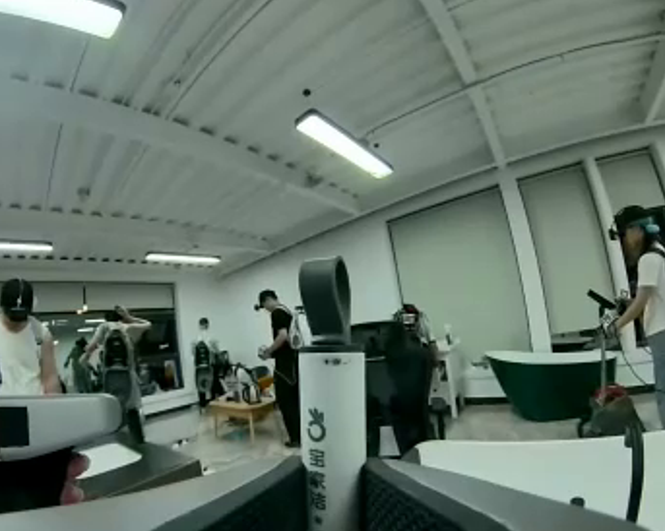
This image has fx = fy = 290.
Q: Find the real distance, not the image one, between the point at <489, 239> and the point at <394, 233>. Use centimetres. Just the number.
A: 126.5
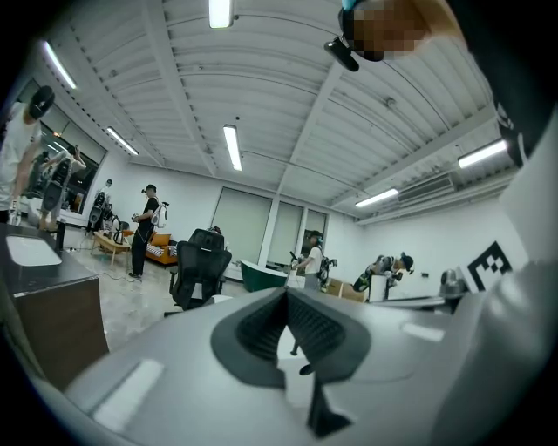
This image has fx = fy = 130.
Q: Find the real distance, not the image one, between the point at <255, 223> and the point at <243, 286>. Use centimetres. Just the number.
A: 172.8
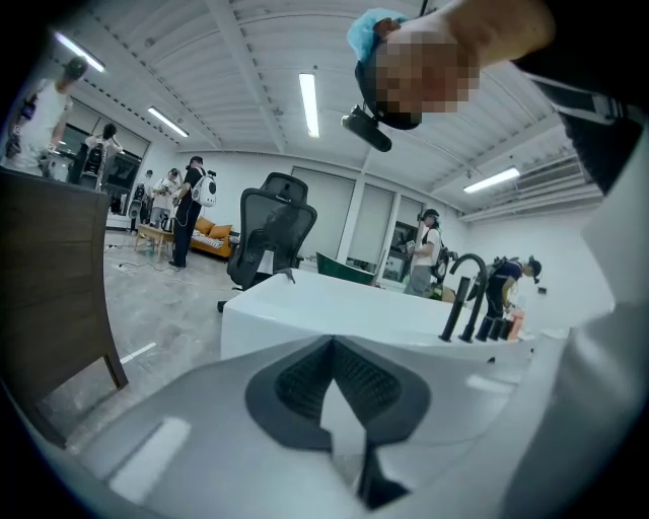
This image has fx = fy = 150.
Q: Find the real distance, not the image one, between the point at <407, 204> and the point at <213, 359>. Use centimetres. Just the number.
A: 429.1
